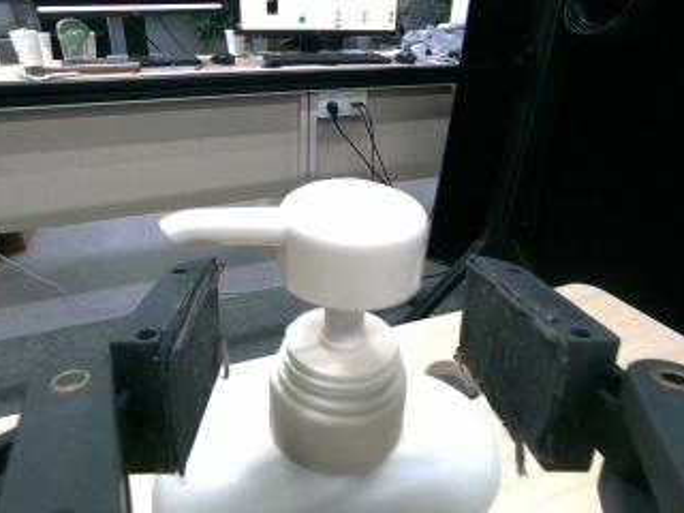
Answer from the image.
Looking through the camera, the spot at 39,353 is about 1.32 m away.
Seen from the camera, the spot at 112,210 lies at a depth of 1.38 m.
The camera sees the spot at 45,84 at a depth of 0.76 m.
The distance from the spot at 612,41 to the spot at 323,95 is 0.77 m.
From where the picture was taken, the spot at 496,180 is about 1.38 m away.
